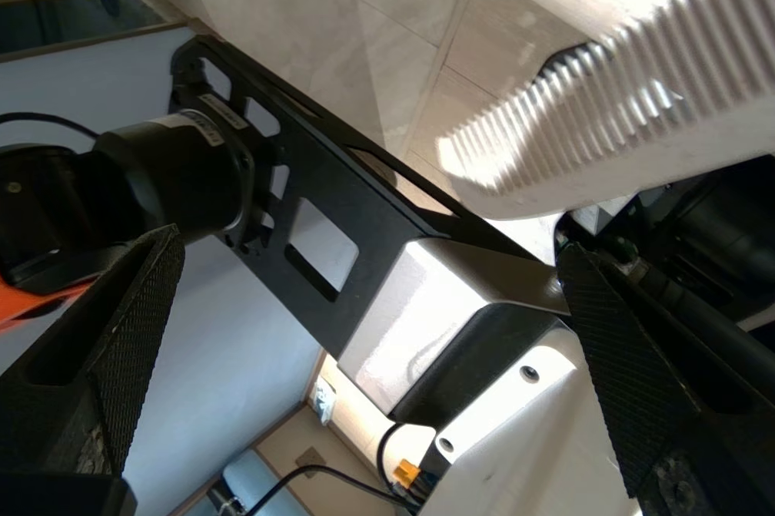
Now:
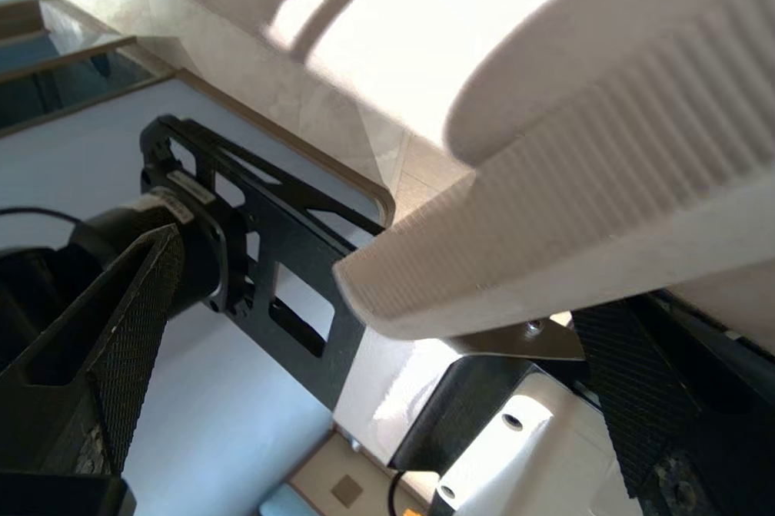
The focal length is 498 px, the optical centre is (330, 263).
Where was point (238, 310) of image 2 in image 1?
[251, 249]
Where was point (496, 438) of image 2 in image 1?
[508, 390]
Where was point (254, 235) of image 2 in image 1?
[283, 169]
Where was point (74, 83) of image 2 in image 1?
[79, 19]
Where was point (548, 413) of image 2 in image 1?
[571, 366]
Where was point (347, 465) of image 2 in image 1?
[312, 438]
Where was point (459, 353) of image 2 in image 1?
[486, 300]
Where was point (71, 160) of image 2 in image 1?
[73, 95]
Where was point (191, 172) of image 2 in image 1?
[224, 96]
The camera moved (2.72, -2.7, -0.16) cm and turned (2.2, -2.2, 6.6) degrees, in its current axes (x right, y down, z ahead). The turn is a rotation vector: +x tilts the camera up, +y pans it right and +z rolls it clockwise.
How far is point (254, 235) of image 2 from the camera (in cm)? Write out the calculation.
Match in image 1: (283, 169)
Lens distortion: small
Without the rotation = (283, 169) rotated by (-2.2, 2.2, -6.6) degrees = (293, 194)
Parallax in y = 194 - 235 = -41 px
Pixels from centre = 194 - 263 = -69 px
Depth = (focal length · move down - pixels from centre · move ahead) / parallax = (498 · (-2.7) - (-69) · (-0.16)) / (-41) = (-1344.6 - 11.04) / (-41) = -1355.64 / (-41) = 33.1 cm
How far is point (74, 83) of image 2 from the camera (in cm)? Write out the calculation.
Match in image 1: (79, 19)
Lens distortion: small
Without the rotation = (79, 19) rotated by (-2.2, 2.2, -6.6) degrees = (82, 75)
Parallax in x = 82 - 74 = 8 px, too small to triangulate
Depth ≈ 134.1 cm
